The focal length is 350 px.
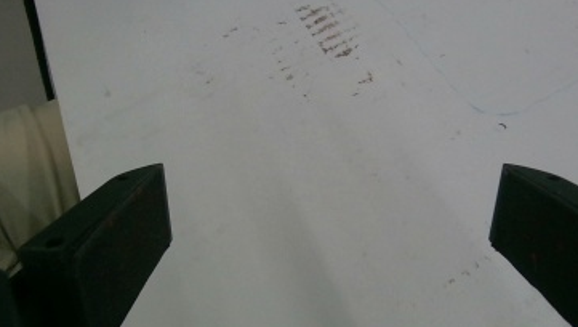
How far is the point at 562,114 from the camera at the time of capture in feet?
0.89

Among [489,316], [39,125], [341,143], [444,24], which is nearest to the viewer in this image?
[489,316]

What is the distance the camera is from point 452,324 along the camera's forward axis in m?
0.22

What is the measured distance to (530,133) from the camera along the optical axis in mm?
267

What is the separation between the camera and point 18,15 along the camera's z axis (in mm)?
1322

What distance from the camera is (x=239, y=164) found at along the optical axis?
0.27 metres

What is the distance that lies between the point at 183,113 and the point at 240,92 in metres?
0.05

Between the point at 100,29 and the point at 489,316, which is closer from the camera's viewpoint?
the point at 489,316

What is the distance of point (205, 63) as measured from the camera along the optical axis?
0.31 metres

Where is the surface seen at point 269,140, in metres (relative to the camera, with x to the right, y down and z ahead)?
(-0.015, -0.018, 0.275)

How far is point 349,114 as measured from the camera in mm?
281

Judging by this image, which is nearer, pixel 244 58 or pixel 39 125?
pixel 244 58

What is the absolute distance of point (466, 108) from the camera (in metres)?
0.28

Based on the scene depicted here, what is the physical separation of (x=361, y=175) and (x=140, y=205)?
0.658 feet

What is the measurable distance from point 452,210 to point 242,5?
26.4 cm

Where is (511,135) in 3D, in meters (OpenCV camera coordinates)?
(0.175, -0.022, 0.267)

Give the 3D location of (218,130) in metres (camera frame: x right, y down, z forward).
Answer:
(-0.056, -0.027, 0.281)

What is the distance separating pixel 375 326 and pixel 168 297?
136mm

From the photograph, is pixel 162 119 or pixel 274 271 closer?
pixel 274 271

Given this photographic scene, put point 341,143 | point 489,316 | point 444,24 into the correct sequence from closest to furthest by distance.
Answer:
point 489,316, point 341,143, point 444,24

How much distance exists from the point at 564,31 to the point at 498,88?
0.318 ft

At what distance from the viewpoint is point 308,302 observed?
22.7cm

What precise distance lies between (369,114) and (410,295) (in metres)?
0.14
